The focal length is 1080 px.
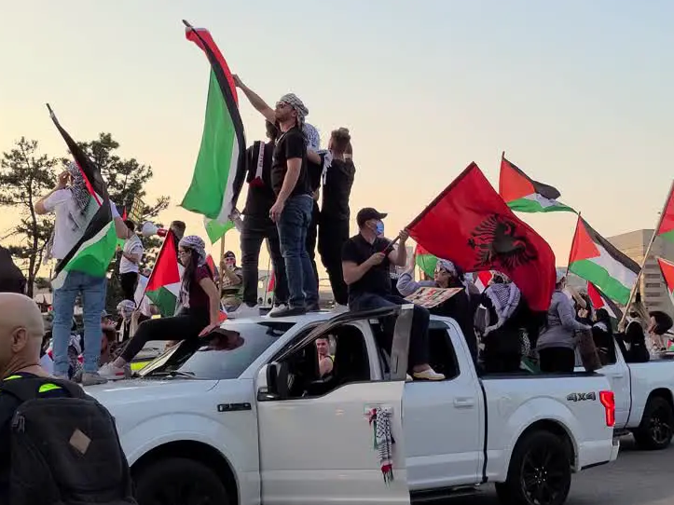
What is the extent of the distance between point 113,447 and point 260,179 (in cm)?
714

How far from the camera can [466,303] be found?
35.2 feet

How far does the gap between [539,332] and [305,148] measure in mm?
4111

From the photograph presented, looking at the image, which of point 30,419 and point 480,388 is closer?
point 30,419

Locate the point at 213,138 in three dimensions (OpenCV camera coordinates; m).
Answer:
(-1.20, -1.12, 10.69)

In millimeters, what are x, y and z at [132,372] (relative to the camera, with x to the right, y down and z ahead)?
(-1707, 1007, 9191)

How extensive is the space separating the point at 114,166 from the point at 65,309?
4382 centimetres

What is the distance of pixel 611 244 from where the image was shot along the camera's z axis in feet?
78.0

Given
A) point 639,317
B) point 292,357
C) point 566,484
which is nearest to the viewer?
point 292,357

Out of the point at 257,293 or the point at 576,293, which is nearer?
the point at 257,293

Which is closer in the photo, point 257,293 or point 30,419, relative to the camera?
point 30,419

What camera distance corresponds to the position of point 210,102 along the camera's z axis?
35.8 feet

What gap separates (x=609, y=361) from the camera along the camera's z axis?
1475 cm

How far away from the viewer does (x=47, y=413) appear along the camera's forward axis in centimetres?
317

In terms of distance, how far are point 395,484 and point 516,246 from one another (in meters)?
3.66

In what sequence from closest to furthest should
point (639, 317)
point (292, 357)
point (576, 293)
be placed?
point (292, 357) → point (576, 293) → point (639, 317)

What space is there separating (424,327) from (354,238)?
1043 millimetres

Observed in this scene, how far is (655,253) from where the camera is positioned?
2614 centimetres

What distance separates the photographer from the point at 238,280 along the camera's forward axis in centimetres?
1536

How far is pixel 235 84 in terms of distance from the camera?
11031 millimetres

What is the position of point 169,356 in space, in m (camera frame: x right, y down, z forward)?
(-1.36, 0.85, 8.88)

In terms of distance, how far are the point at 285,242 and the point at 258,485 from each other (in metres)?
2.39

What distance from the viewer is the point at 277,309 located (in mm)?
9311
